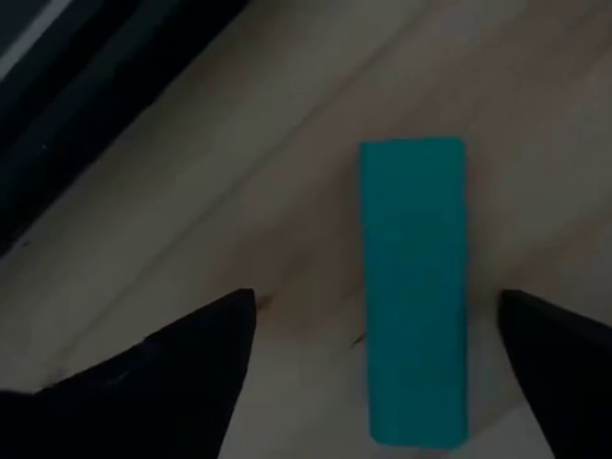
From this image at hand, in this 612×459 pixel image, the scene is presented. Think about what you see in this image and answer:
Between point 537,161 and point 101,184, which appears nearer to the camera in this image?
point 537,161

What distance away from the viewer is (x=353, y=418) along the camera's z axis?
0.393 ft

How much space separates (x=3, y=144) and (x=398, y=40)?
108 mm

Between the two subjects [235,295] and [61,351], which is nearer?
[235,295]

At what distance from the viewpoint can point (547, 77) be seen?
99 mm

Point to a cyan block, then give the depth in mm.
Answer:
(412, 287), 98 mm

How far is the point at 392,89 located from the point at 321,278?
0.180 feet

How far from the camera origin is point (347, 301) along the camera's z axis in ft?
0.383

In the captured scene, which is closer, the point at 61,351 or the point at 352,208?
the point at 352,208

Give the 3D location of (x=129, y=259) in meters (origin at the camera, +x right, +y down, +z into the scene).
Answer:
(-0.053, 0.009, 0.130)

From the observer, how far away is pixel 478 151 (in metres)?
0.105

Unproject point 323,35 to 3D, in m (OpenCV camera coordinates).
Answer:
(0.005, -0.052, 0.111)

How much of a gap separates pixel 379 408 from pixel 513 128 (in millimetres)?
79

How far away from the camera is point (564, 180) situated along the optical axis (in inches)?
3.97

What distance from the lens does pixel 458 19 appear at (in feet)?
0.337

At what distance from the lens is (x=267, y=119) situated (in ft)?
0.382

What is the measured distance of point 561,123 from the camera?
0.100 m

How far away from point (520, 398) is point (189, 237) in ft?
0.342
